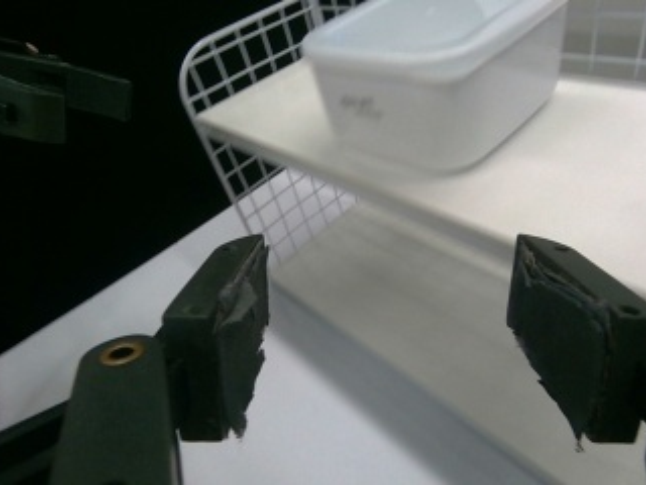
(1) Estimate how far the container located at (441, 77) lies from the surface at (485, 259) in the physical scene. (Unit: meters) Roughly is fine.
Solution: 0.26
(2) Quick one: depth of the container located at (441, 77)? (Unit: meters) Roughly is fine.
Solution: 0.19
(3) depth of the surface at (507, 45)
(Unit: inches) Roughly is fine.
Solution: 8
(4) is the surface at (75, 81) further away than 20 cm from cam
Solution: yep
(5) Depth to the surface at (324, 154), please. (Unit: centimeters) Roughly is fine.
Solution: 28
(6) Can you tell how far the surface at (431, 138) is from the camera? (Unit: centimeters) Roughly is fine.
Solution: 22
